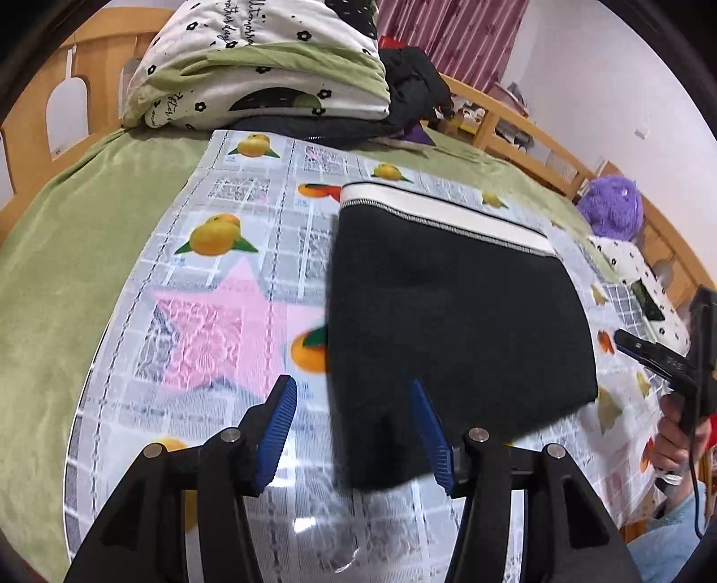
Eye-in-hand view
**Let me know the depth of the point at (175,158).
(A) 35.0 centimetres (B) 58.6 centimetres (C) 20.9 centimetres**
(A)

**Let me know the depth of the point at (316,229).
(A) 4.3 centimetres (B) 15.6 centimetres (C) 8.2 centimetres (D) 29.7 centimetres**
(D)

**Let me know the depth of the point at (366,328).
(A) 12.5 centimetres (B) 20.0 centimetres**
(B)

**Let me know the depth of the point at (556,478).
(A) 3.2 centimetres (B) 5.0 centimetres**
(B)

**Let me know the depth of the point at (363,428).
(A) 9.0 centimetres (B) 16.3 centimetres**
(B)

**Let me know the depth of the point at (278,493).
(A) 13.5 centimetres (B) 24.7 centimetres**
(A)

